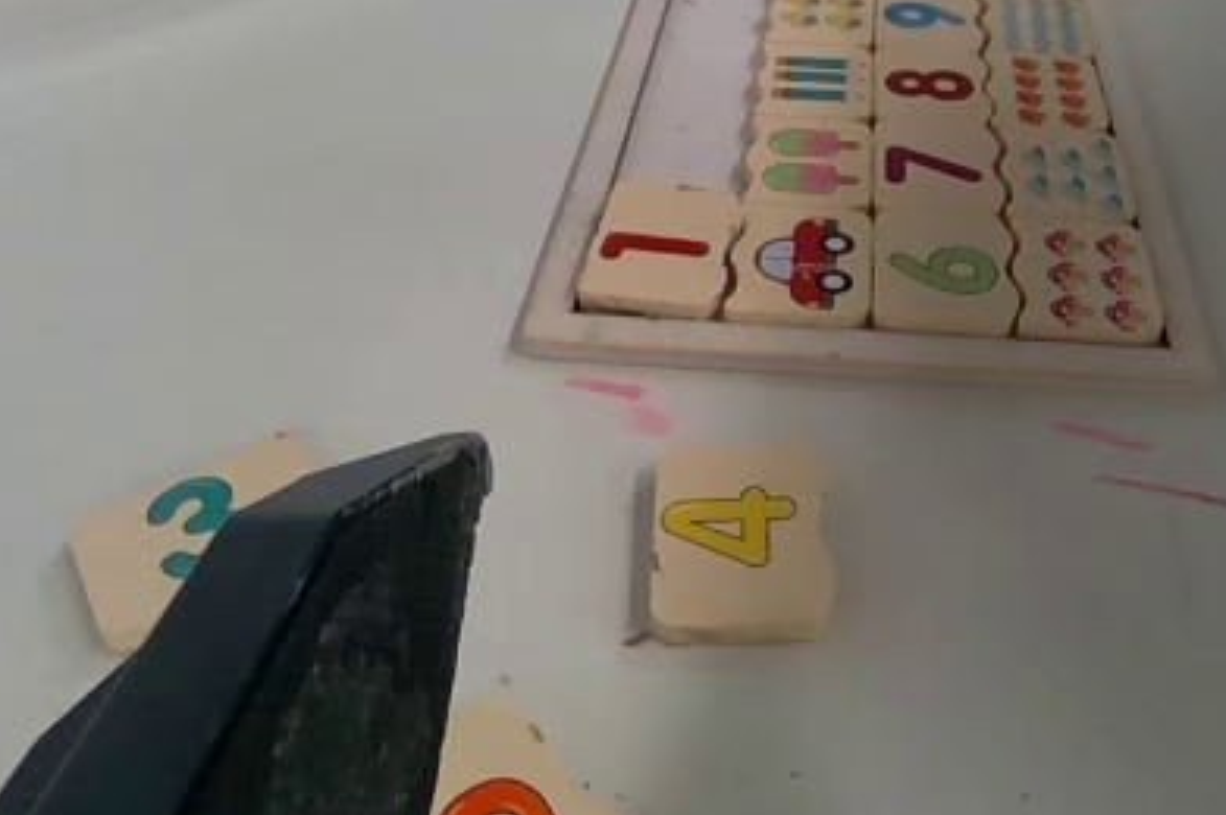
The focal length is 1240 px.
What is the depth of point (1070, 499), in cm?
20.8
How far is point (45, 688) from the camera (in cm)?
17.3
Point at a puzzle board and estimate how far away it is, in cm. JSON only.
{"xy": [926, 92], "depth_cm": 29.9}
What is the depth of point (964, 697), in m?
0.179
